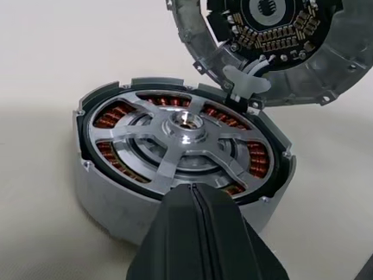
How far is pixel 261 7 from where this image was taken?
0.140 meters

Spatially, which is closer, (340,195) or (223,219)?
(223,219)

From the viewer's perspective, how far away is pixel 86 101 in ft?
0.514

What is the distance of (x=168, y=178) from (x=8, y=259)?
6.5 cm

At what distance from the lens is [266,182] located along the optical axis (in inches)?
5.28

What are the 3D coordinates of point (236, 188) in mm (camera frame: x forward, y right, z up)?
(129, 19, -18)

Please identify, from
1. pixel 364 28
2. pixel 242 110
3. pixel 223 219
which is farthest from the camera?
pixel 242 110

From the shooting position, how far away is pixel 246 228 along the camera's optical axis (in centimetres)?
7.0

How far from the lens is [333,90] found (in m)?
0.135

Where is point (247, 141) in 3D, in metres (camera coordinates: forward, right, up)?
(0.150, 0.026, -0.001)

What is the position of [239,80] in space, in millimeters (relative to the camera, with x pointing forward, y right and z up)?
(153, 23, 26)

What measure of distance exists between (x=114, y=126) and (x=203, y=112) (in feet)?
0.142

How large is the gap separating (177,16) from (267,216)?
98mm

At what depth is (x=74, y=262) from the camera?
120mm

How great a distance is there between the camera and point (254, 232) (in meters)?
0.072

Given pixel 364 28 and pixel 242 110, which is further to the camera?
pixel 242 110

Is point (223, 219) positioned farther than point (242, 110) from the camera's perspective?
No

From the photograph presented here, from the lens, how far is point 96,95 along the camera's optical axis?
16.2 cm

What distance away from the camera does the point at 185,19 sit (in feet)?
0.517

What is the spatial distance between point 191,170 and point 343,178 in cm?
10.6

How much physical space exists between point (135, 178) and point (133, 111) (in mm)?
44

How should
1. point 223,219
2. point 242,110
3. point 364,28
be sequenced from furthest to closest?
point 242,110 > point 364,28 > point 223,219

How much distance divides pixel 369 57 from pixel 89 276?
0.125m
